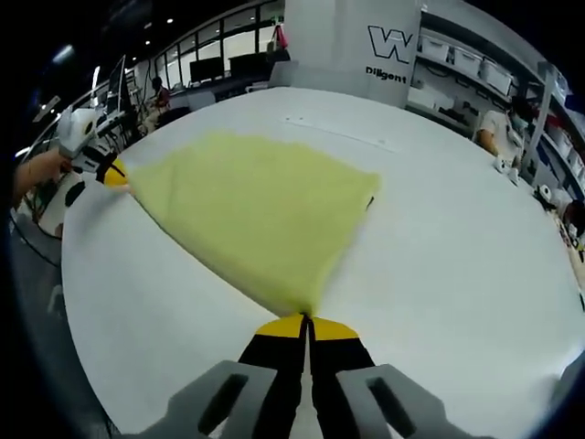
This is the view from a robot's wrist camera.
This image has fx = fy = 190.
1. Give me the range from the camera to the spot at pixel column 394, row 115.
Somewhere near 56.2 cm.
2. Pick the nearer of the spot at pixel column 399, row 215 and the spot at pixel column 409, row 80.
The nearer one is the spot at pixel column 399, row 215.
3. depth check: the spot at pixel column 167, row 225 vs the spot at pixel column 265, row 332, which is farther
My answer is the spot at pixel column 167, row 225.
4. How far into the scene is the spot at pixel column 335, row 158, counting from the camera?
28.2 cm.
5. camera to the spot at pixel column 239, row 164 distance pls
24.0 cm, roughly.
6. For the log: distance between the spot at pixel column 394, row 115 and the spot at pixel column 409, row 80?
Somewhere around 131.4 cm.
